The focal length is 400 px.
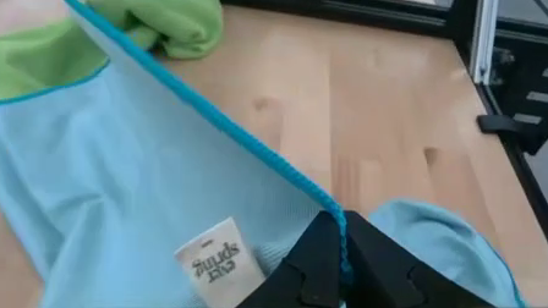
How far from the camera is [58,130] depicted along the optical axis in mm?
351

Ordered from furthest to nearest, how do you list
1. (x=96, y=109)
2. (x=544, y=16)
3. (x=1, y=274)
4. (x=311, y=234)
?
(x=544, y=16)
(x=96, y=109)
(x=1, y=274)
(x=311, y=234)

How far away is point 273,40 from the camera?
0.508m

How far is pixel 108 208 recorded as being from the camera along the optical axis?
298 mm

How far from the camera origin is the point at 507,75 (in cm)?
58.8

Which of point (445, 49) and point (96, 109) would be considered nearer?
point (96, 109)

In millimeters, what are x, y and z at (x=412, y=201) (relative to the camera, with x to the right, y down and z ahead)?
(110, 37, 306)

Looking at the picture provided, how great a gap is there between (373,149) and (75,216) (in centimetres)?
25.7

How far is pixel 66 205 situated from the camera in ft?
0.971

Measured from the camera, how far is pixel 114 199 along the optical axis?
0.996 feet

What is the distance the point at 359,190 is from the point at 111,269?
0.199 metres

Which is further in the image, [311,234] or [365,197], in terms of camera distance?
[365,197]

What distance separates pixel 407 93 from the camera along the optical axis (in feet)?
1.488

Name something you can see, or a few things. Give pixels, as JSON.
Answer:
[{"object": "white tag", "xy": [220, 262]}]

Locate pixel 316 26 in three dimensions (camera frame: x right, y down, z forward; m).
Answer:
(0.059, -0.177, 0.549)

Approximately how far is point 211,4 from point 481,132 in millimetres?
354

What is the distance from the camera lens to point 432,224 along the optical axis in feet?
0.960

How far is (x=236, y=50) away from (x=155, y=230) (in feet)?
0.890
